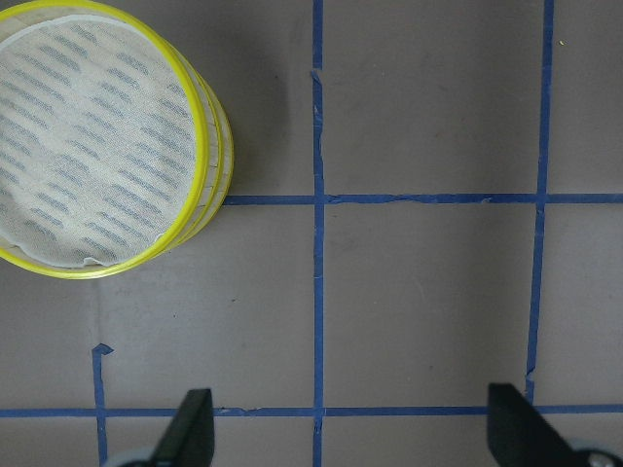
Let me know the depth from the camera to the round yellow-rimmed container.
38.6 centimeters

